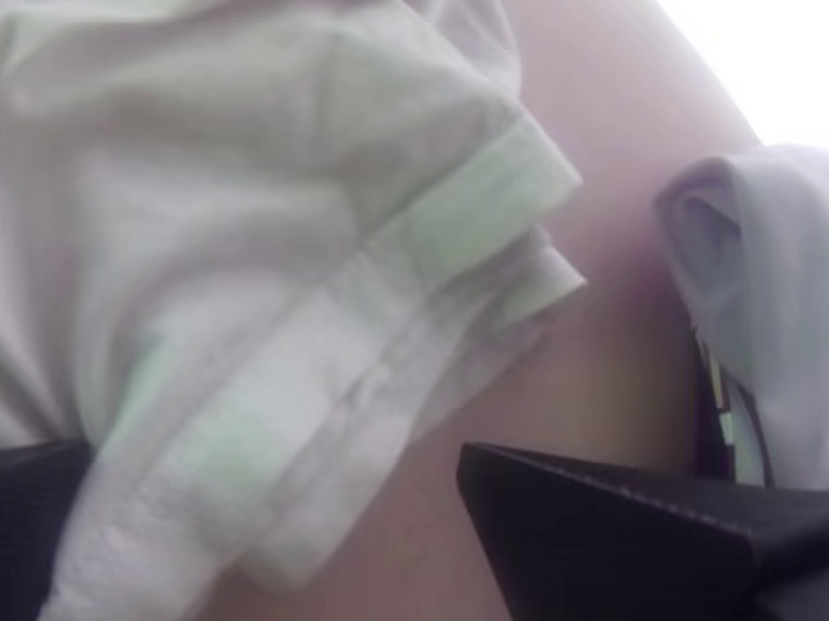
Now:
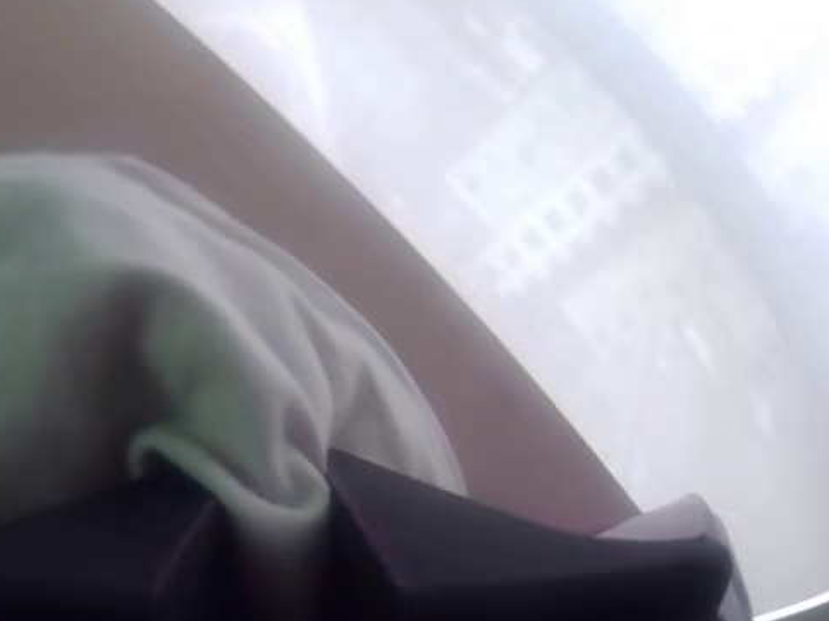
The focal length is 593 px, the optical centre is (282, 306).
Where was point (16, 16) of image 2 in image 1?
out of view
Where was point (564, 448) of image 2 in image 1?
[721, 104]
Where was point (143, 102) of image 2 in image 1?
out of view
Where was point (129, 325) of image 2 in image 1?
moved
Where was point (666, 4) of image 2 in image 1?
out of view
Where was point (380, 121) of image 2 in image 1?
out of view
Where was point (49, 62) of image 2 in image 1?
out of view
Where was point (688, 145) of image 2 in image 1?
out of view
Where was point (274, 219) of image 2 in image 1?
out of view
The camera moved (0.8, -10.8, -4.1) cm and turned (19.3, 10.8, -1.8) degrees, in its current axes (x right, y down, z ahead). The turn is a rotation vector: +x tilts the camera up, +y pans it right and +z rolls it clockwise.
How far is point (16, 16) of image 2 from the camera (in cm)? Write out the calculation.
Same point in image 1: out of view, so can't triangulate
Depth ≈ 32.8 cm
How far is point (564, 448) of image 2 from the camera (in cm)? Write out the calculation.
Same point in image 1: (721, 104)
Lens distortion: too large to triangulate
Depth ≈ 36.6 cm
